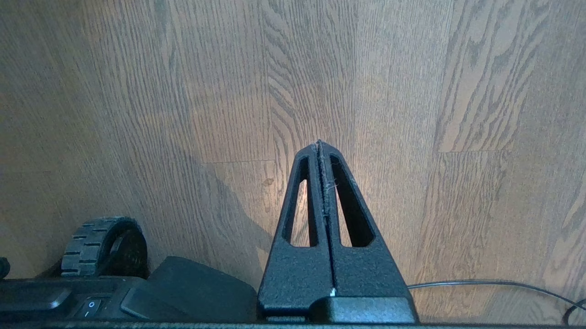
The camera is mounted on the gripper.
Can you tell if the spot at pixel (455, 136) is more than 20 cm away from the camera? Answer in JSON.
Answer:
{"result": true}
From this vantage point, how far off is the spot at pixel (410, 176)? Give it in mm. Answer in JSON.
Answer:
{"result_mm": 478}
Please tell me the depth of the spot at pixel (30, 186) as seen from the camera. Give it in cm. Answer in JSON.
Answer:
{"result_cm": 51.2}
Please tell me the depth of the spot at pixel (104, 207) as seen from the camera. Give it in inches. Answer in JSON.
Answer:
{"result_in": 20.7}
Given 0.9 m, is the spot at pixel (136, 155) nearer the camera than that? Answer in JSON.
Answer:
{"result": true}
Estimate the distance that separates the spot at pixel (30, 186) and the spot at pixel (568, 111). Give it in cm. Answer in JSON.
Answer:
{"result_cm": 88.0}
